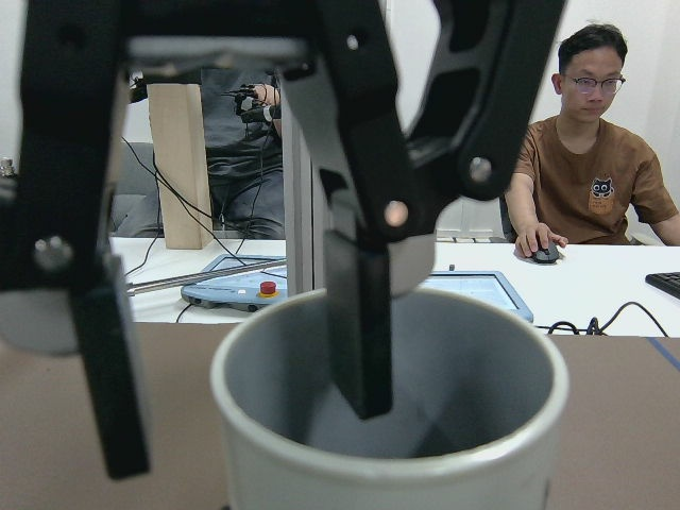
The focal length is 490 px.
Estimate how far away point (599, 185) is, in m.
1.545
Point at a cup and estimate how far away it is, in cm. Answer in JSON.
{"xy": [465, 440], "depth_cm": 15.3}
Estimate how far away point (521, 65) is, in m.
0.100
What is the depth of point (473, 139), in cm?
10.3
